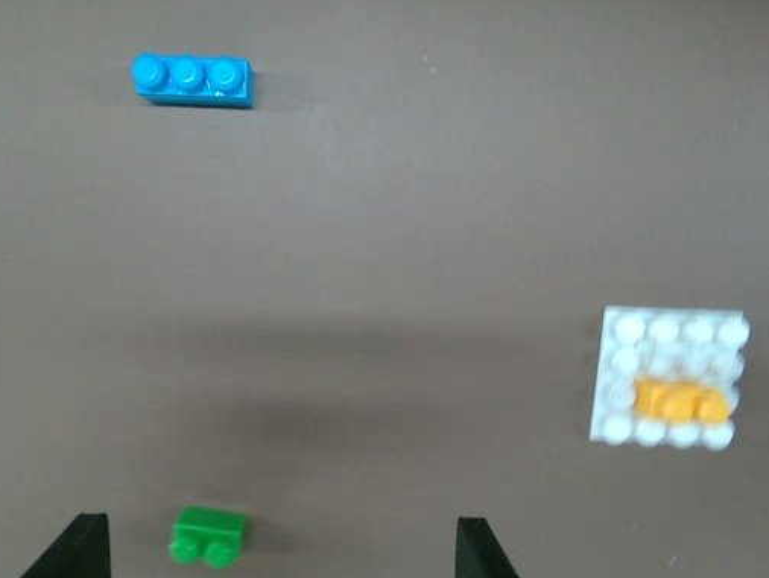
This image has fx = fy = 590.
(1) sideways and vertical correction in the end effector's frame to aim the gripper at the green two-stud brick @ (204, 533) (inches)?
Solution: left 3.9 / down 7.1
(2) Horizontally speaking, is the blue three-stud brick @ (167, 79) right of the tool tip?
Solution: No.
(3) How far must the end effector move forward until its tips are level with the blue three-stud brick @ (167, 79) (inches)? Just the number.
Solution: 13.5
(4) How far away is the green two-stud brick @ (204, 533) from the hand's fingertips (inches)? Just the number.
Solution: 16.6
